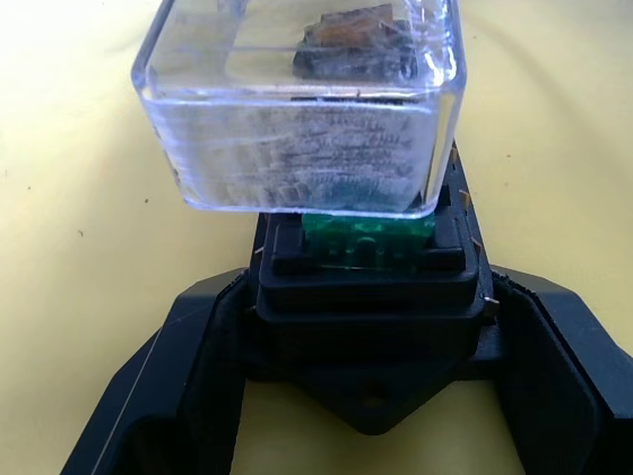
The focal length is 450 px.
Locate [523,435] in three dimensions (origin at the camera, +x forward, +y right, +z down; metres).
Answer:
(0.071, 0.033, 0.032)

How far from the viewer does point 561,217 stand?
0.11m

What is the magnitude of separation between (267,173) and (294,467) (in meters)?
0.05

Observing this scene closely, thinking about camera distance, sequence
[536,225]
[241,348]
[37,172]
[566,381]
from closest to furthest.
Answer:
[566,381], [241,348], [536,225], [37,172]

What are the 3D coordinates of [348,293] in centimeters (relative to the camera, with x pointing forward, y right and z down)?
(7.2, 0.5, 0.9)

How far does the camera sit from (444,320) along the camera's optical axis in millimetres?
71

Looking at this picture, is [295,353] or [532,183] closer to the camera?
[295,353]

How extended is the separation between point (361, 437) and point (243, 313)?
0.03 m

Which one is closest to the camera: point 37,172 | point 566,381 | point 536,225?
point 566,381

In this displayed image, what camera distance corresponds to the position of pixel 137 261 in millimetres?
117

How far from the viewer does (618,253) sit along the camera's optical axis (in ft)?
0.34

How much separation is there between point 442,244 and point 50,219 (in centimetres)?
11.7

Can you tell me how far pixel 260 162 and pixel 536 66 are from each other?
0.466 ft

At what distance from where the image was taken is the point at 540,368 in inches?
2.64

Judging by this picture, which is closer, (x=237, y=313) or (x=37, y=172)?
(x=237, y=313)

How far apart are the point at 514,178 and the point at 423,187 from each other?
3.02 inches

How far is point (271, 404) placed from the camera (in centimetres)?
8.8

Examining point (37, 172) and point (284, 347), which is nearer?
point (284, 347)

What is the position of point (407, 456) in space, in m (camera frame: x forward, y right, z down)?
(0.081, 0.017, 0.040)

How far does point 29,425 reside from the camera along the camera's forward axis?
0.296 feet

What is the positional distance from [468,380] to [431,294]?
2.8 cm

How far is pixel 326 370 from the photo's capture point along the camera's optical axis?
0.254 ft

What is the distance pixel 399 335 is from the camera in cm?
7.4
